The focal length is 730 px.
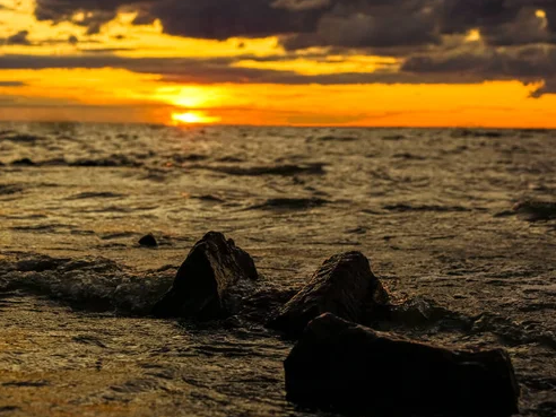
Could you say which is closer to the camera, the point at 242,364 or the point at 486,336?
the point at 242,364

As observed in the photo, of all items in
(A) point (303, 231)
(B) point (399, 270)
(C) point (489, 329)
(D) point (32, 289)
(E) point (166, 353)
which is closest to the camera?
(E) point (166, 353)

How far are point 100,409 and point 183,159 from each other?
109ft

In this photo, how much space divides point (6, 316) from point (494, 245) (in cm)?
735

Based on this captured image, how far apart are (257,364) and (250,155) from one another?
3893cm

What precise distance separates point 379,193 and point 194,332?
47.4ft

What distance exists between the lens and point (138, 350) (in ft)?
17.6

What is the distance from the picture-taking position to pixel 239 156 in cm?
4135

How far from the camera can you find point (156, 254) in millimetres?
9970

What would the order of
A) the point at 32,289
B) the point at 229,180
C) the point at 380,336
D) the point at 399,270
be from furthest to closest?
the point at 229,180
the point at 399,270
the point at 32,289
the point at 380,336

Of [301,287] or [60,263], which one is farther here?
[60,263]

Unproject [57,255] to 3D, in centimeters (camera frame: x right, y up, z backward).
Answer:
(-284, -61, -937)

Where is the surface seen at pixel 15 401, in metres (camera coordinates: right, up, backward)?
(-1.50, -1.10, -4.15)

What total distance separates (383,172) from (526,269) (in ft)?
65.4

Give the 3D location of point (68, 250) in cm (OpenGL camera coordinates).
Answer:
(-289, -58, -1003)

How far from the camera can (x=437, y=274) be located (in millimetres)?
8745

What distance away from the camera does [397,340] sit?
4469 mm

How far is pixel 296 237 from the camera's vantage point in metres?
11.8

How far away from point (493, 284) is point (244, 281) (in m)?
2.81

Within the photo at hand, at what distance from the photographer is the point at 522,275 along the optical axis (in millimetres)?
8653

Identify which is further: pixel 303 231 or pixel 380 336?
pixel 303 231

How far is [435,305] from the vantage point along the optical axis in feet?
22.5

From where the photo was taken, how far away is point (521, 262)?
9.55 metres
